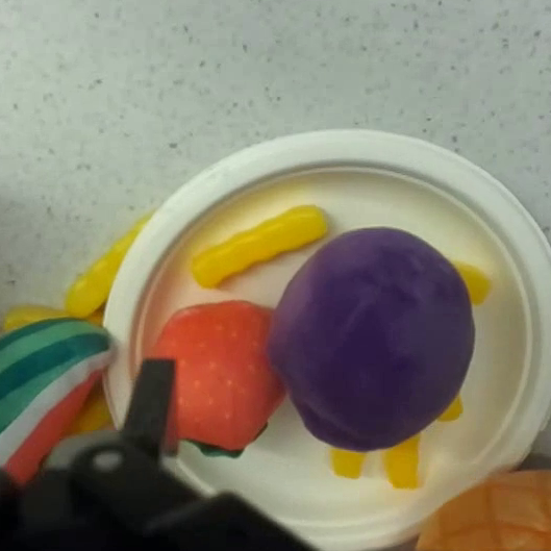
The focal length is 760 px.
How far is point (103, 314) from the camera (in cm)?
29.3
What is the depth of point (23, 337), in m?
0.263
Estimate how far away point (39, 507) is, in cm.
11.3
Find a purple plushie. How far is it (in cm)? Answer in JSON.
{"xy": [372, 336], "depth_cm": 21.5}
